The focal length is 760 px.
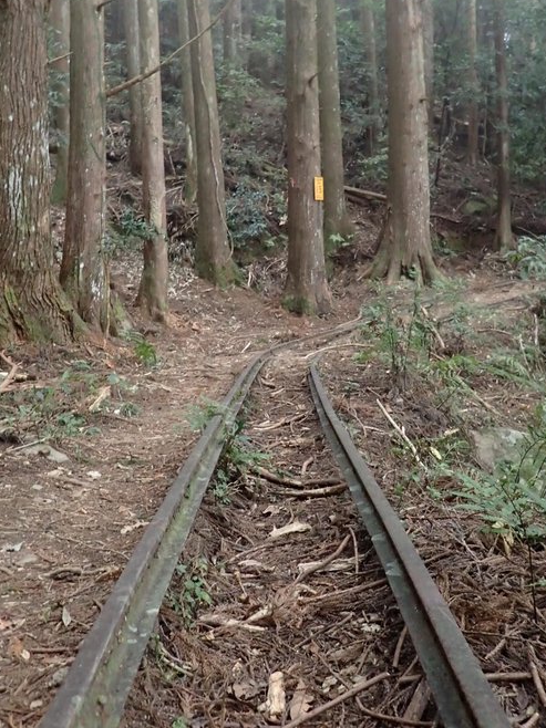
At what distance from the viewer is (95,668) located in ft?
7.19

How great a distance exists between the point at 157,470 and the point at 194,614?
189 cm

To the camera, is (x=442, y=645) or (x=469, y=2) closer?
(x=442, y=645)

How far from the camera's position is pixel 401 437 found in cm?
528

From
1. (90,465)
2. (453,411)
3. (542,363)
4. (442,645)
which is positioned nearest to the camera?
(442,645)

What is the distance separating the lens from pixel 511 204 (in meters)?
19.8

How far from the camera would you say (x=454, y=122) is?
22744 millimetres

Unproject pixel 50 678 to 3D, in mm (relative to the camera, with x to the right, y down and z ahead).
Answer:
(-715, 1010, 2466)

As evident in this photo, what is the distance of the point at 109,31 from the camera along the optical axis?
85.5 ft

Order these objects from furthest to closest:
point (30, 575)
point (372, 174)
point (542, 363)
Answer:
1. point (372, 174)
2. point (542, 363)
3. point (30, 575)

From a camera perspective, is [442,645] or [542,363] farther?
[542,363]

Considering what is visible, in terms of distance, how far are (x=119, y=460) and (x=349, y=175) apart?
18.2 metres

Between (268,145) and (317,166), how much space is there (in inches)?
339

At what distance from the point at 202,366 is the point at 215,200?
6827mm

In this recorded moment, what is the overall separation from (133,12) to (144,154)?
33.2 feet

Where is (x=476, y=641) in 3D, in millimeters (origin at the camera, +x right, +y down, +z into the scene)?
(686, 933, 2606)

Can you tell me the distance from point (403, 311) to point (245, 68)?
17.7 m

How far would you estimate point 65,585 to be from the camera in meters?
3.23

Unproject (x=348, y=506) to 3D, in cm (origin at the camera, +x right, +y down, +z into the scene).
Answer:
(40, 76, 411)

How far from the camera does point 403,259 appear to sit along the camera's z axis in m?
15.0

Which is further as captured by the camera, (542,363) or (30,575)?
(542,363)

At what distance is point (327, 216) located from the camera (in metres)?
17.6

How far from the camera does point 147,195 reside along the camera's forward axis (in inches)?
468
